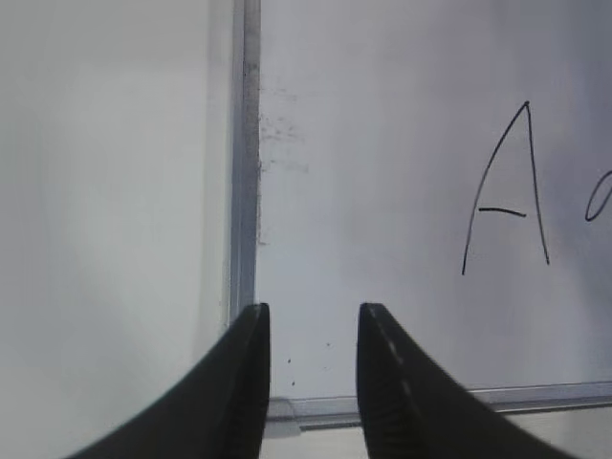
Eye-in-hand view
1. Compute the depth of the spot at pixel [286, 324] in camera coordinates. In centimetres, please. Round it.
about 30 centimetres
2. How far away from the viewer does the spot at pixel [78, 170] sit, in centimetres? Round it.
about 29 centimetres
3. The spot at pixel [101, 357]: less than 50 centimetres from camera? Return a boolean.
true
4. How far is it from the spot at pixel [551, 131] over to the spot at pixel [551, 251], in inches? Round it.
about 4 inches
